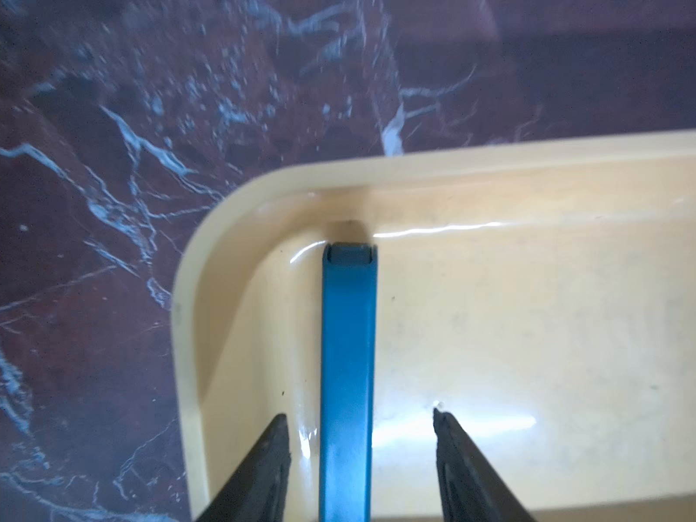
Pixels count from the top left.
What's the z-distance of the orange-yellow storage box @ column 189, row 279 from the camera? Give it in centimeters. A rough figure will do.
10 cm.
How far away from the viewer does pixel column 675, row 67 sit? Give it in centimeters. A rough figure will do.
15 cm.
Could you estimate how far pixel column 100, row 398 is from the camera? Give it in centimeters. A rough figure will do.
19 cm.
Give the depth of pixel column 315, row 414 relative to the camera. Give it in centimeters. A rough figure will do.
18 cm.
What's the camera depth reading for pixel column 493, row 412? Give it in centimeters. A rough figure will do.
17 cm.
Please tell me the depth of pixel column 73, row 496 as seen from the camera. Give it in centimeters. A rough figure will do.
19 cm.
Camera distance of pixel column 201, row 87? Give it in centimeters. A rough figure will do.
17 cm.
For this image, determine the depth of pixel column 642, row 492. Give it in centimeters. A rough figure will do.
18 cm.
